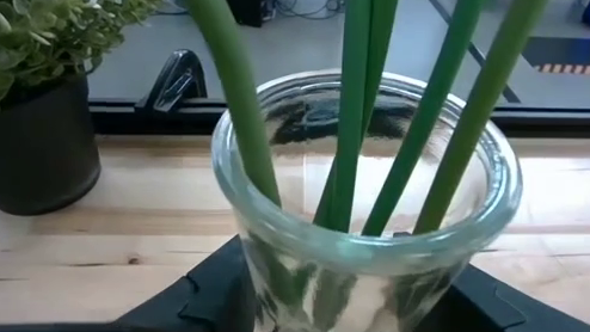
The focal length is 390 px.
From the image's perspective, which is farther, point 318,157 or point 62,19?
point 62,19

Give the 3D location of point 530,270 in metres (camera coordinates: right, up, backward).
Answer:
(0.134, -0.059, -0.213)

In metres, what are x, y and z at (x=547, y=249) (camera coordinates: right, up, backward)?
(0.150, -0.049, -0.224)

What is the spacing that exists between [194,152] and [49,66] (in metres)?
0.127

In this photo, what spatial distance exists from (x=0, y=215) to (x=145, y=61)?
6.991 ft

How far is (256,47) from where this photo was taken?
7.738 ft

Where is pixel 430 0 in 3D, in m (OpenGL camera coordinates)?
(1.067, 1.299, -3.073)

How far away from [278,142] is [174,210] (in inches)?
6.54

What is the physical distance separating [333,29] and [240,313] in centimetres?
270.9

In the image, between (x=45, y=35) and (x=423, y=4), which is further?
(x=423, y=4)

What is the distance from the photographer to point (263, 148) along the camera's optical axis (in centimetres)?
6.2

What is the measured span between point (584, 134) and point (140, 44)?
2.404 meters

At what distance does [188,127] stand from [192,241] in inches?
4.07

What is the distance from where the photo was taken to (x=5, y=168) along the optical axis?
19.8 centimetres

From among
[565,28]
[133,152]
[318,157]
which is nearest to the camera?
[318,157]

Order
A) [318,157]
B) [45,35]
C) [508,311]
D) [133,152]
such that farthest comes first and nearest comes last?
1. [133,152]
2. [45,35]
3. [318,157]
4. [508,311]

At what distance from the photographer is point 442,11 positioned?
9.577 ft

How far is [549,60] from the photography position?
2413mm

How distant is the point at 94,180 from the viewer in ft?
0.818

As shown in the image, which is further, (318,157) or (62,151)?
(62,151)

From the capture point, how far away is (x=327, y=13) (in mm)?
2805

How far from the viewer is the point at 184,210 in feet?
0.780

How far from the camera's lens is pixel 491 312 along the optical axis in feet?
0.204
